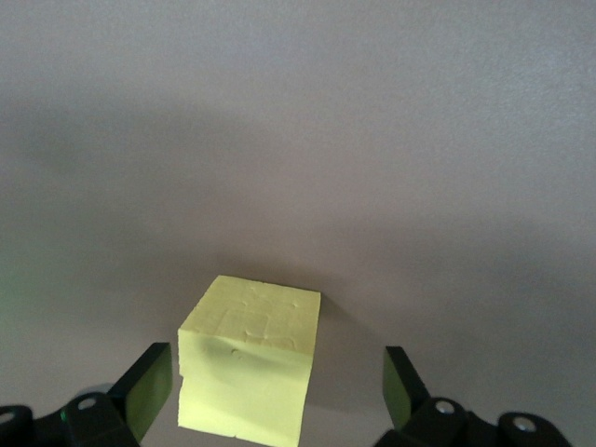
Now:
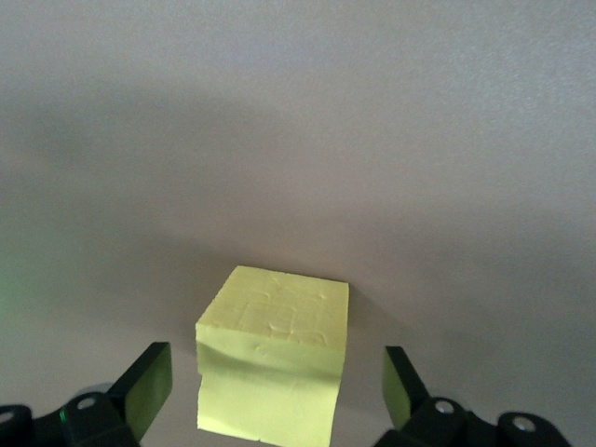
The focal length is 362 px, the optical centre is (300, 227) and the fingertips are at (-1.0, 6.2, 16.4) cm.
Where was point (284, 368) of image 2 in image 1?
[258, 370]
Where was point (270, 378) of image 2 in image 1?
[245, 380]
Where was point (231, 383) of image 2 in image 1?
[210, 384]
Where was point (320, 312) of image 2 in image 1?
[292, 319]
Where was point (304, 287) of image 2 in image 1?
[279, 296]
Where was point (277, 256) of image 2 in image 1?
[257, 266]
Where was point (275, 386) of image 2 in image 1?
[249, 387]
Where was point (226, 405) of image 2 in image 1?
[205, 405]
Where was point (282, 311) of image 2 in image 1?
[258, 318]
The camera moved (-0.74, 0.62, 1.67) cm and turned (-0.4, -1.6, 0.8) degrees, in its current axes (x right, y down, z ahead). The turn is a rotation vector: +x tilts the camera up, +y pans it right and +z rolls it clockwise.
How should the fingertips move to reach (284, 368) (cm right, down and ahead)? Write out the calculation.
Same point in image 1: (258, 370)
Lens distortion: small
Without the rotation = (258, 370) rotated by (0.4, 1.6, -0.8) degrees = (270, 367)
Disparity in x = 270 - 284 = -14 px
Pixels from centre = 270 - 300 = -30 px
Depth = (focal length × move right - pixels from centre × move ahead) / disparity = (362 × (-0.74) - (-30) × 1.67) / (-14) = (-267.88 - (-50.1)) / (-14) = -217.78 / (-14) = 15.6 cm
Right of the camera = (x - centre x) × depth / focal length = (284 - 300) × 15.6 / 362 = -0.7 cm
Down from the camera = (y - centre y) × depth / focal length = (368 - 227) × 15.6 / 362 = 6.1 cm
From the fingertips = (right, down, depth) - fingertips = (-0.7, 6.1, 15.6) - (-1.0, 6.2, 16.4) = (0.3, -0.1, -0.8) cm
If I closed now, would that point be between the fingertips? yes
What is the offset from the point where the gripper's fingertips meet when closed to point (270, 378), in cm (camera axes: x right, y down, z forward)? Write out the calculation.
Same point in image 1: (245, 380)
Lens distortion: small, but the point shifts too little to triangulate reliably
Depth by eye ≈ 15.2 cm
Right of the camera = (x - centre x) × depth / focal length = (270 - 300) × 15.2 / 362 = -1.3 cm
Down from the camera = (y - centre y) × depth / focal length = (378 - 227) × 15.2 / 362 = 6.3 cm
From the fingertips = (right, down, depth) - fingertips = (-1.3, 6.3, 15.2) - (-1.0, 6.2, 16.4) = (-0.3, 0.1, -1.2) cm
If I closed now, would that point be between the fingertips? yes
